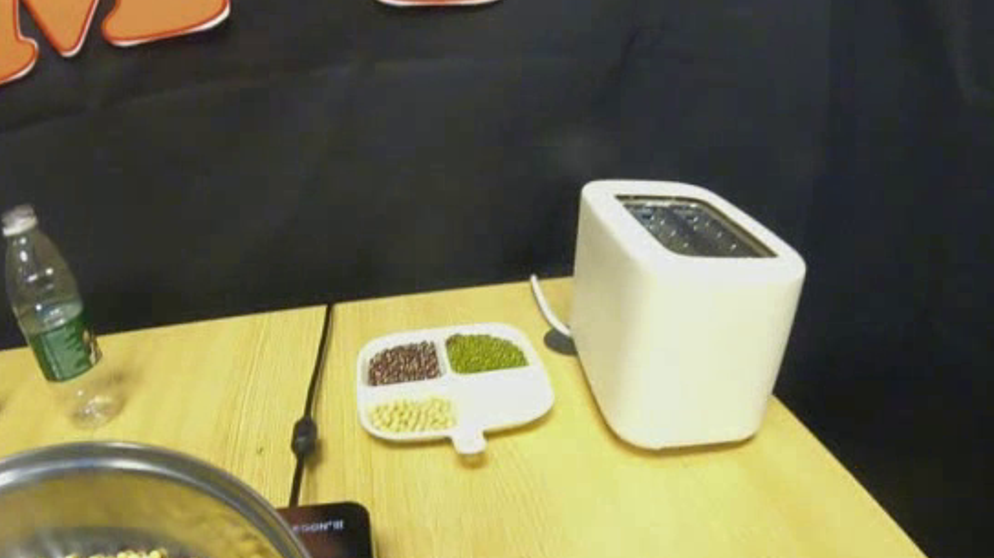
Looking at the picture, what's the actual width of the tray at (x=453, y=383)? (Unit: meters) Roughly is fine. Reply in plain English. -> Measured across, the tray at (x=453, y=383) comes to 0.16 meters.
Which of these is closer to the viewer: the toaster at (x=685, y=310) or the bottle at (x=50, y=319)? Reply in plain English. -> Of the toaster at (x=685, y=310) and the bottle at (x=50, y=319), nearest the camera position is the toaster.
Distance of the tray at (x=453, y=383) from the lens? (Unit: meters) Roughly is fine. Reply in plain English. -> In this image, the depth of the tray at (x=453, y=383) is roughly 0.48 meters.
